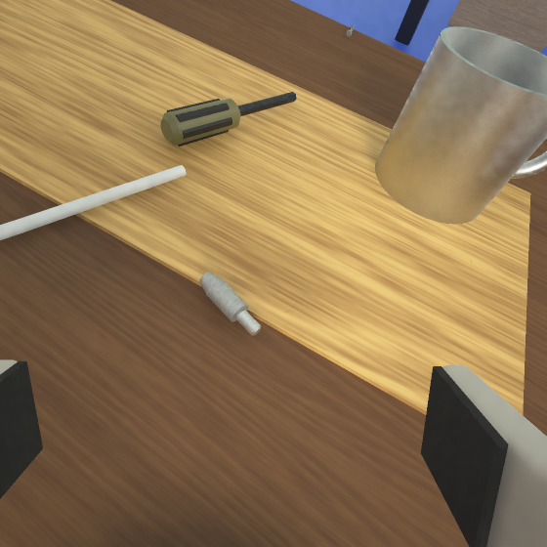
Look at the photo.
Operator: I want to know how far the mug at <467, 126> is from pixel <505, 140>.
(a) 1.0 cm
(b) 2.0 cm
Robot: (b) 2.0 cm
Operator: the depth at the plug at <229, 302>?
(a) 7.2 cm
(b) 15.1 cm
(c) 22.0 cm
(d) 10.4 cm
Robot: (b) 15.1 cm
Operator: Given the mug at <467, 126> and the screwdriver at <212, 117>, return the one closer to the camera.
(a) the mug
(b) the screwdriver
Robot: (a) the mug
